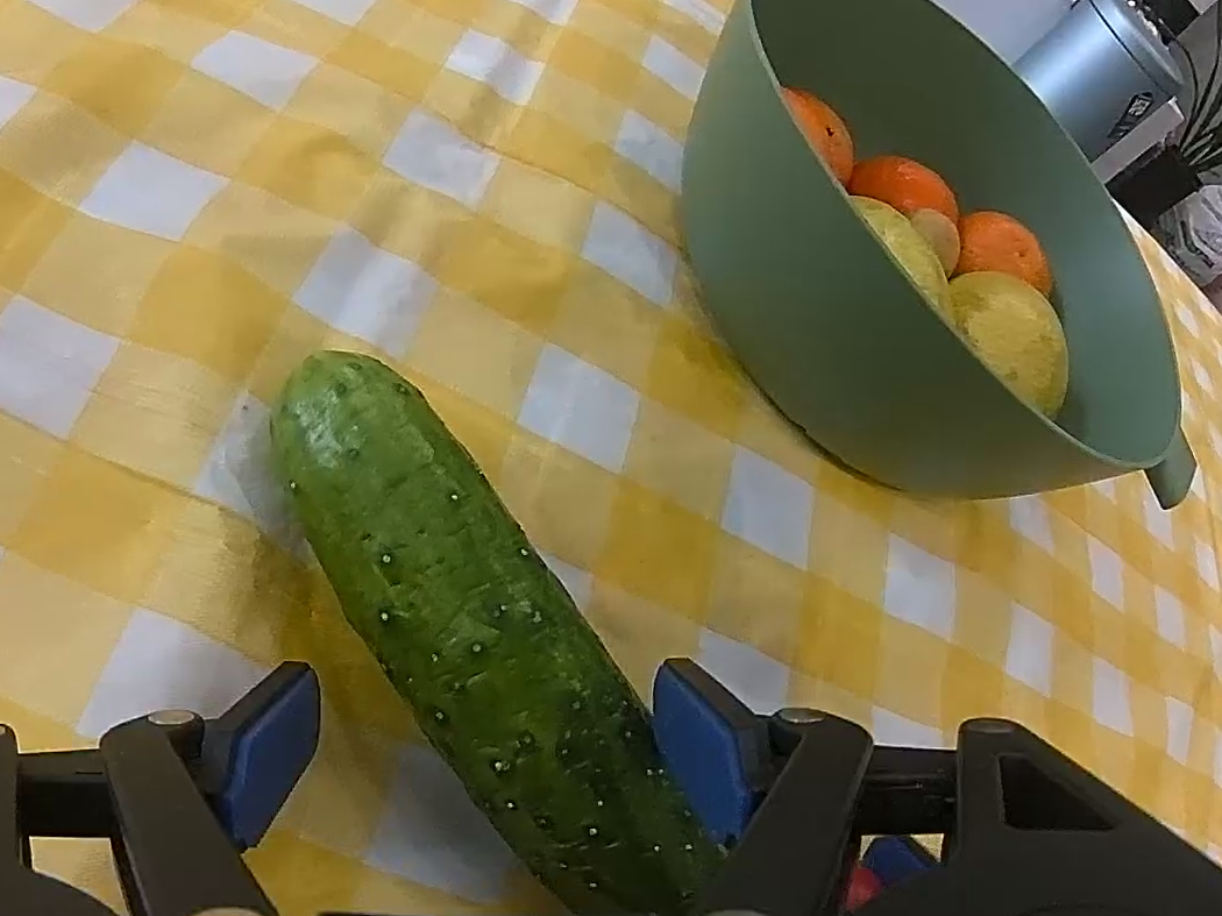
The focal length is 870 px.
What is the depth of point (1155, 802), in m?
0.258
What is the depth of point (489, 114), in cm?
25.3
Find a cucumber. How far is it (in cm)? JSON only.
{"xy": [471, 627], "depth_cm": 14.7}
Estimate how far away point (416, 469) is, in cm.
15.6
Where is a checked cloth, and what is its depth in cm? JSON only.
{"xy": [18, 162], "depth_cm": 18.8}
